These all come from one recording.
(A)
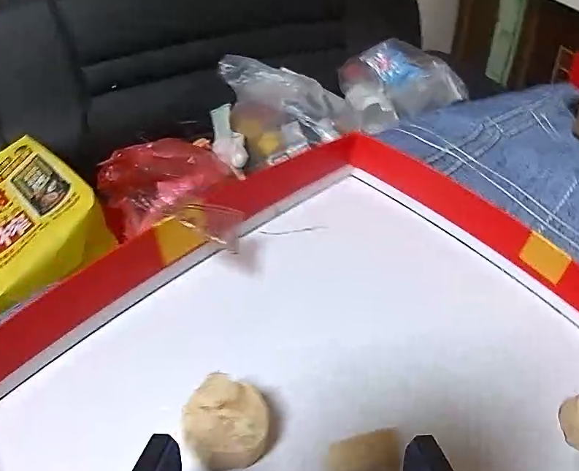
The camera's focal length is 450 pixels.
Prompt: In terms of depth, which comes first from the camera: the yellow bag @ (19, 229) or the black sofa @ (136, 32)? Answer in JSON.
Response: {"answer": "yellow bag"}

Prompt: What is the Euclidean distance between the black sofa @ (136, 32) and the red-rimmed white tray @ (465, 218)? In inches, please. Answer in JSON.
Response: {"answer_in": 34.4}

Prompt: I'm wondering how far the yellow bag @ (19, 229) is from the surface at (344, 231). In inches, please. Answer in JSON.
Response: {"answer_in": 21.3}

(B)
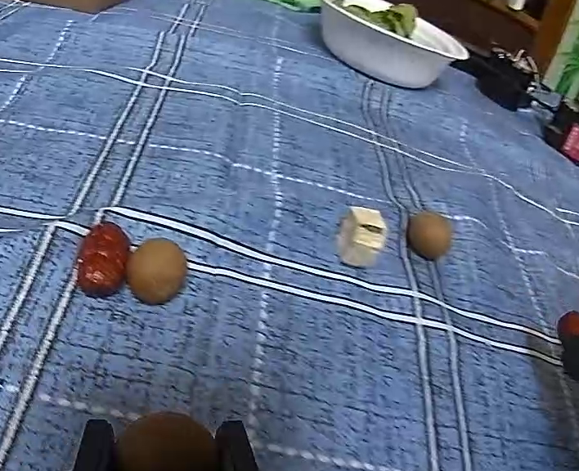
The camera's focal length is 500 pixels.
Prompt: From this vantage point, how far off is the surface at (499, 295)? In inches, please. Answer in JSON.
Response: {"answer_in": 9.8}

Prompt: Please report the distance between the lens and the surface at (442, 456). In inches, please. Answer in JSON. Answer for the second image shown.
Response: {"answer_in": 6.5}

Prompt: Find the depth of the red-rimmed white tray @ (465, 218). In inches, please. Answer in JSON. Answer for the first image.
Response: {"answer_in": 9.0}

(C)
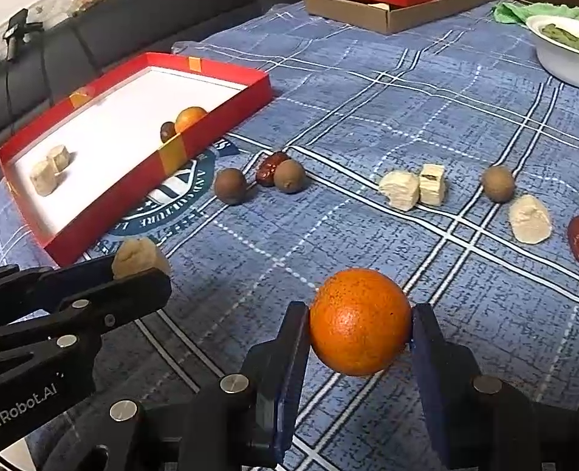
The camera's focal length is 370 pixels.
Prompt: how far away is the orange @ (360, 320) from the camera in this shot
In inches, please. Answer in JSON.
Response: {"answer_in": 4.0}

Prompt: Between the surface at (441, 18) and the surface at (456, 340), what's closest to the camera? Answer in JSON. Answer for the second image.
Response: {"answer": "surface at (456, 340)"}

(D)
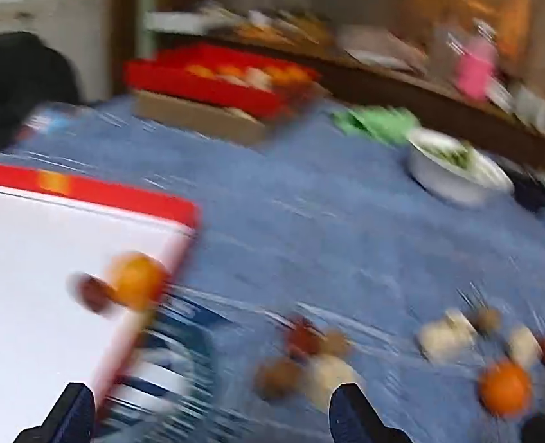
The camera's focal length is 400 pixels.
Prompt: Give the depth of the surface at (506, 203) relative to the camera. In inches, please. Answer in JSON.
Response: {"answer_in": 20.8}

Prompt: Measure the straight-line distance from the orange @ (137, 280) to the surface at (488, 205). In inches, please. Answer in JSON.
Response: {"answer_in": 18.8}

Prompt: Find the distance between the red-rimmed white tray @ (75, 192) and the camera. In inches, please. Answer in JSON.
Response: {"answer_in": 12.3}

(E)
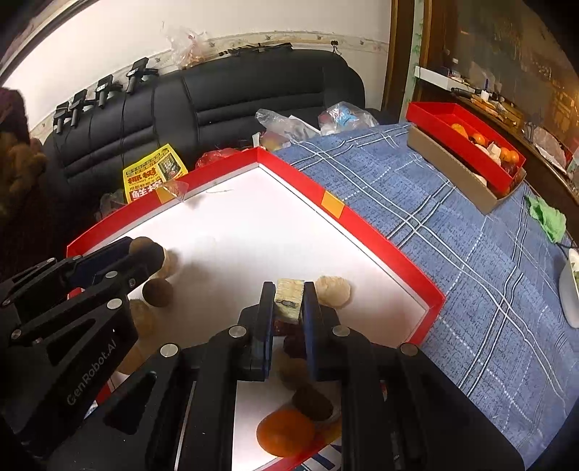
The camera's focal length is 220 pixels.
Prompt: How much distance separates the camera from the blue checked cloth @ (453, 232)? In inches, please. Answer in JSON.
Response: {"answer_in": 8.5}

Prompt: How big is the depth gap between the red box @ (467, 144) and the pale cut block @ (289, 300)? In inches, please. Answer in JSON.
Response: {"answer_in": 5.6}

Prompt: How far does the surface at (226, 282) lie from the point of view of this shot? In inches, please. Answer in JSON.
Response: {"answer_in": 6.9}

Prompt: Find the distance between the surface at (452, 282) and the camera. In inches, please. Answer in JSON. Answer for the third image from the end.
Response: {"answer_in": 7.3}

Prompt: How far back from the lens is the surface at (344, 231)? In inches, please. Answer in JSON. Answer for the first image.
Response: {"answer_in": 8.9}

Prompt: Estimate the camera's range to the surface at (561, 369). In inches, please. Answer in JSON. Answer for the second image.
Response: {"answer_in": 8.9}

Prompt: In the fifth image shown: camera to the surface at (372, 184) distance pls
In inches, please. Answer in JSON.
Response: {"answer_in": 10.6}

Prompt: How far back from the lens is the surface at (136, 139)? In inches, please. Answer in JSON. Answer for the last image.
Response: {"answer_in": 30.5}

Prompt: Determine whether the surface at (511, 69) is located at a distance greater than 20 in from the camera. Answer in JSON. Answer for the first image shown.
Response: {"answer": true}

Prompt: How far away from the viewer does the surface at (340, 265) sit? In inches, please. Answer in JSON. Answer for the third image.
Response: {"answer_in": 8.3}

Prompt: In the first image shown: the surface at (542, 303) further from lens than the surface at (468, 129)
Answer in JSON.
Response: {"answer": false}

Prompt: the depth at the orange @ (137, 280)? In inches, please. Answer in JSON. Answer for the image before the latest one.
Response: {"answer_in": 8.6}

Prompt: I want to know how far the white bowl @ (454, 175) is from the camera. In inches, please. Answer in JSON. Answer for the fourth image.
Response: {"answer_in": 17.2}

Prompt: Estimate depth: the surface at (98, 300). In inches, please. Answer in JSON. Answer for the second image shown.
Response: {"answer_in": 6.6}

